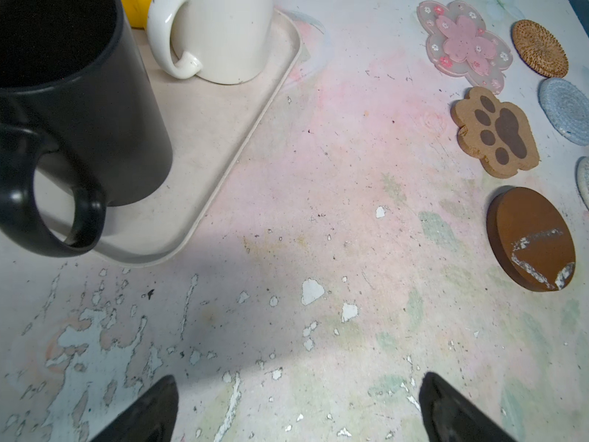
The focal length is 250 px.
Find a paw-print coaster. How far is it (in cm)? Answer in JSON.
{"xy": [494, 137], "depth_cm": 30.1}
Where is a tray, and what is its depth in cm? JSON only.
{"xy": [212, 115], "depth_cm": 21.3}
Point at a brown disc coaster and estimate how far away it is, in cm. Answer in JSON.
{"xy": [526, 227], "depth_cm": 26.9}
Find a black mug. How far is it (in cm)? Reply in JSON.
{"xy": [53, 88], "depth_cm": 9.1}
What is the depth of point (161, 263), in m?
0.177
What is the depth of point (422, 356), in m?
0.211
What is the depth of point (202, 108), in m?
0.212
